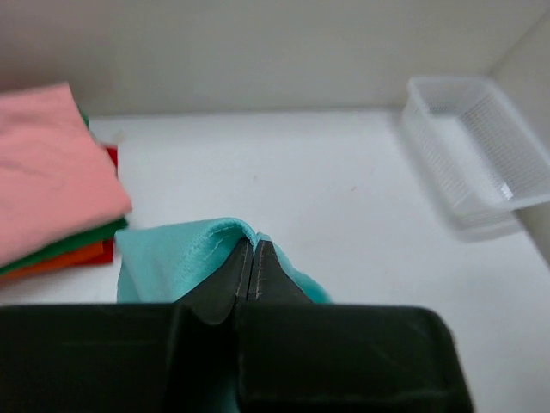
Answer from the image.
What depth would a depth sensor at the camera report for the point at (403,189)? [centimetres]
72.5
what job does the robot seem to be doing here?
folding or stacking laundry
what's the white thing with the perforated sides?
a plastic basket
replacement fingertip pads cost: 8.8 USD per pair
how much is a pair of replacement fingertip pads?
8.8 USD
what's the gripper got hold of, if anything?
It looks to be pinching a piece of teal cloth.
